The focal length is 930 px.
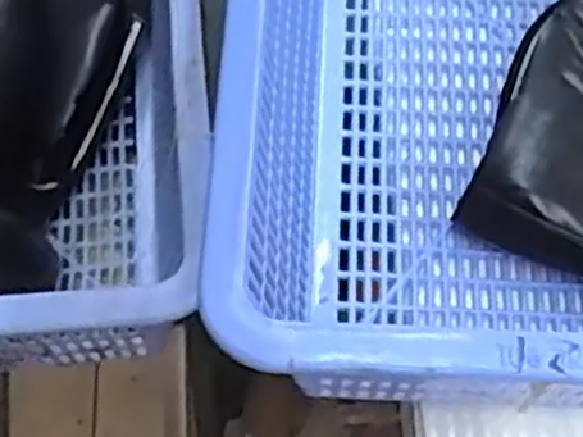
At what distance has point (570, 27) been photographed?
1.705ft

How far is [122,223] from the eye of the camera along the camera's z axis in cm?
62.2

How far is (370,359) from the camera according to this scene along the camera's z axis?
32.5 centimetres

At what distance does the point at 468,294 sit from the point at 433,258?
2.8 cm

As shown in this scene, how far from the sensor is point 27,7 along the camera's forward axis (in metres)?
0.54

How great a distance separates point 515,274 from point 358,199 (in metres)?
0.10

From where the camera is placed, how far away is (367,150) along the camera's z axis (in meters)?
0.54

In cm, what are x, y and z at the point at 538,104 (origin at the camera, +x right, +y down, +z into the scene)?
(13.6, -6.2, 50.9)

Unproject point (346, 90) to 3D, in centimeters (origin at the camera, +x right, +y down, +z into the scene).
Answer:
(3.4, -7.7, 56.3)

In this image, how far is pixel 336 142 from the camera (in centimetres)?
54.3

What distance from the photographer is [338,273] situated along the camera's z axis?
1.644 feet

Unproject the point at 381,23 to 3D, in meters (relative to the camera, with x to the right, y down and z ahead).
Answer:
(0.057, -0.123, 0.593)

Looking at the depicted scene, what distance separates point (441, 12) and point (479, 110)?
0.08 metres

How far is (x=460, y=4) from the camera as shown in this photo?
60.3 cm

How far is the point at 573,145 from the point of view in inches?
19.52

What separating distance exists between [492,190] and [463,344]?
18.0cm

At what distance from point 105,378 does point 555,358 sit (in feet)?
3.30
